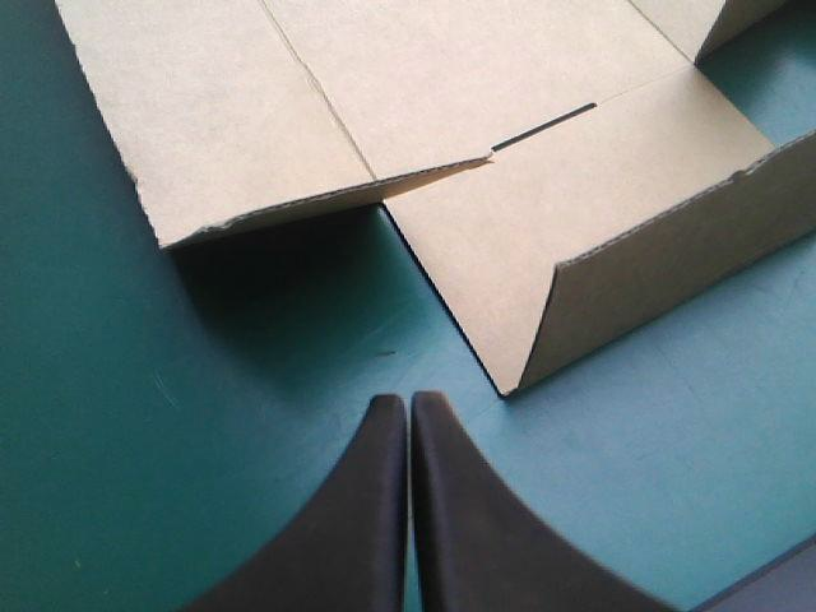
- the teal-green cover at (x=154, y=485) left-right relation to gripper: Left.
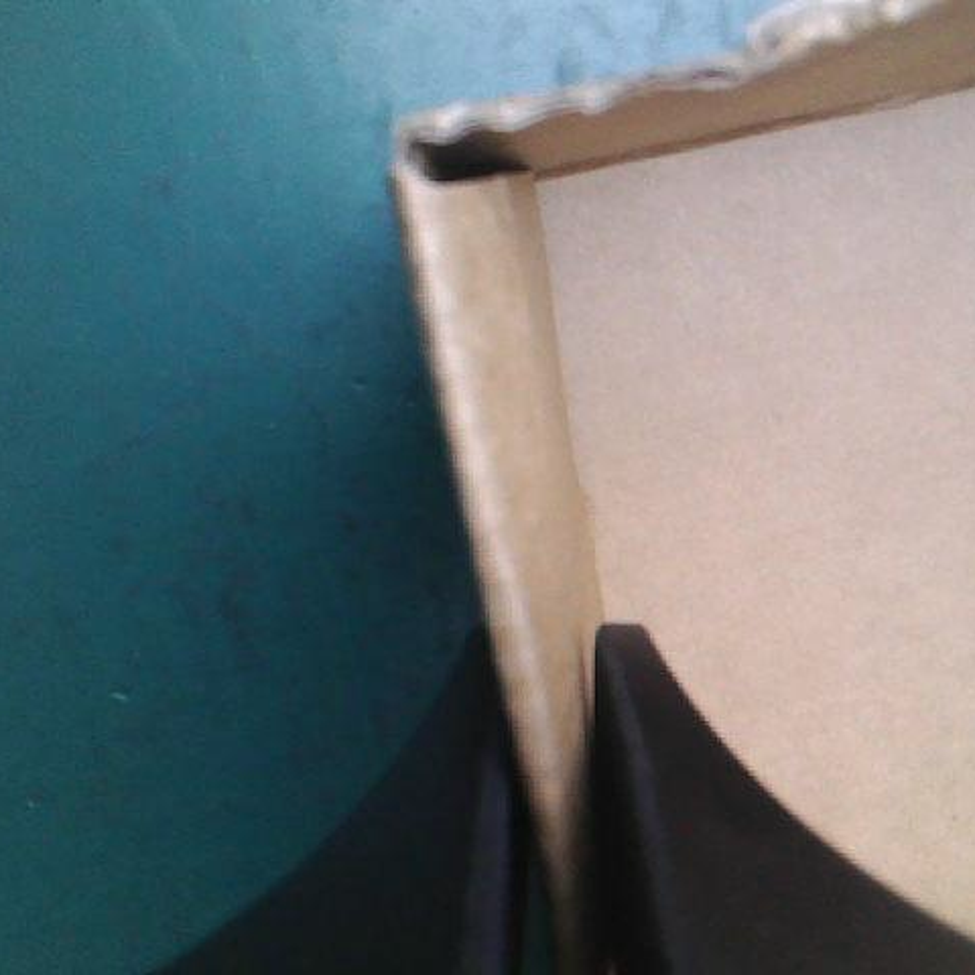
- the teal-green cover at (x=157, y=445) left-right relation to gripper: Left.
